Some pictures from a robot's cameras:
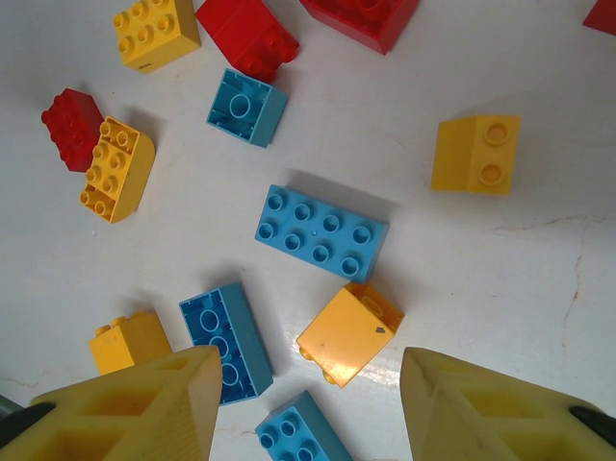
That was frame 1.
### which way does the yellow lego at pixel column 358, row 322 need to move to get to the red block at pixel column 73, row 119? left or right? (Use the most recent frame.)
left

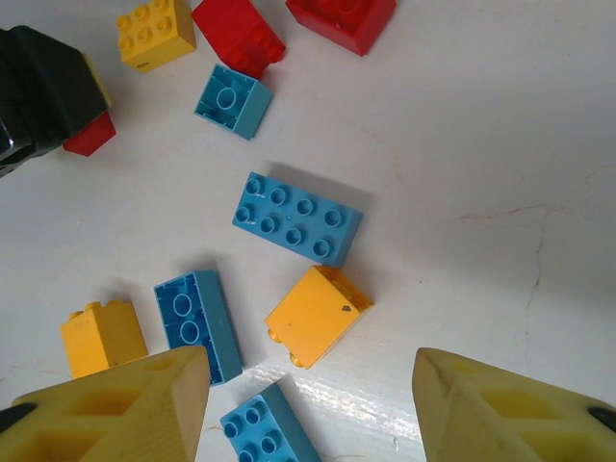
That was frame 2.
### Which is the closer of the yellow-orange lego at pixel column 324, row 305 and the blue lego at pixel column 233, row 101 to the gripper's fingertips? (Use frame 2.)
yellow-orange lego

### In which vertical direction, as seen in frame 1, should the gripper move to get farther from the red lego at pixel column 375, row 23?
down

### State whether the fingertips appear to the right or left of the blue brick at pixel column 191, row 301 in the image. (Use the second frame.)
right

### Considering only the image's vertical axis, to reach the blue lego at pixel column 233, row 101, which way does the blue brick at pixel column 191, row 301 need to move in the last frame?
up

